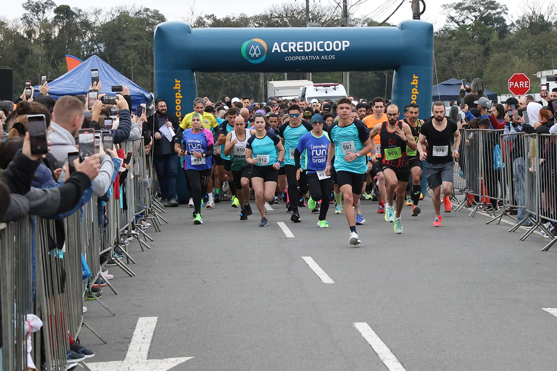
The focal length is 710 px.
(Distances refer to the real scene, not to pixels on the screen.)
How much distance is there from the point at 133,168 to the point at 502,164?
21.6 feet

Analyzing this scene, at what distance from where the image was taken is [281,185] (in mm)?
15023

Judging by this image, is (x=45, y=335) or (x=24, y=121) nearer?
(x=45, y=335)

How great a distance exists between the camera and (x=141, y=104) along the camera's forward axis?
14445mm

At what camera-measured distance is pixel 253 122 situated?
52.4 ft

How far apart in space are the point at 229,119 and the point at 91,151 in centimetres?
1167

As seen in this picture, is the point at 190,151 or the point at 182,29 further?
the point at 182,29

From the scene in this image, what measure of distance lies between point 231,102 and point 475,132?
1058 centimetres

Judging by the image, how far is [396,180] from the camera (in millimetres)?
11625

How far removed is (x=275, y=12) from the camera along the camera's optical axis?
70.2 m

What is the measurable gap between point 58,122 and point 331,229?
7.27 m

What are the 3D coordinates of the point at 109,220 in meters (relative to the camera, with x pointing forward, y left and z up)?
(7.96, 1.90, -0.39)

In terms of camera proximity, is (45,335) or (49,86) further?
(49,86)

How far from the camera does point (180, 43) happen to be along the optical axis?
52.7ft

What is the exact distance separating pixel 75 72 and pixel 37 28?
4748cm

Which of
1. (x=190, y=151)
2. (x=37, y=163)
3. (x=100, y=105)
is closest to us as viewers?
(x=37, y=163)

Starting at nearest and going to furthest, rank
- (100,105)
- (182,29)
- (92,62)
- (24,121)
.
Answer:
(24,121) → (100,105) → (182,29) → (92,62)

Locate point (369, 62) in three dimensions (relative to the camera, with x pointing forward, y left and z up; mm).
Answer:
(16578, -2135, 2868)

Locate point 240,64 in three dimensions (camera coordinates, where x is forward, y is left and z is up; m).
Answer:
(16.42, 0.87, 2.80)

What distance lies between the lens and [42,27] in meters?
62.8

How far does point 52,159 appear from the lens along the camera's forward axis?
15.4ft

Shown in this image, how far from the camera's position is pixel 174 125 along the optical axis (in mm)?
16375

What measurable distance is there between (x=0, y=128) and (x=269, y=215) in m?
10.4
